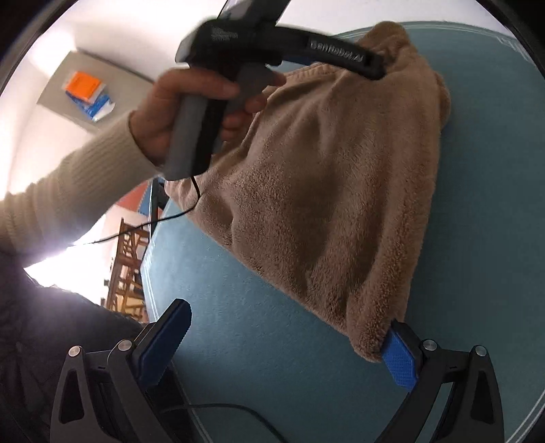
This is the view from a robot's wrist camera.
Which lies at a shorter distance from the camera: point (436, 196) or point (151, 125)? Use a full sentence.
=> Of the two, point (436, 196) and point (151, 125), the one nearest the camera is point (436, 196).
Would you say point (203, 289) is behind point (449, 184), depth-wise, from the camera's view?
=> Yes.
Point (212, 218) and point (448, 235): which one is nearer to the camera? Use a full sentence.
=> When point (212, 218) and point (448, 235) are compared by distance to the camera, the closer is point (448, 235).
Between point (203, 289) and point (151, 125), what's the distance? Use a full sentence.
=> Measured in 3D, the distance from point (203, 289) to point (151, 125) is 18.2 cm.
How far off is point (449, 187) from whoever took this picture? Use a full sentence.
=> The photo places point (449, 187) at a depth of 8.9 cm.
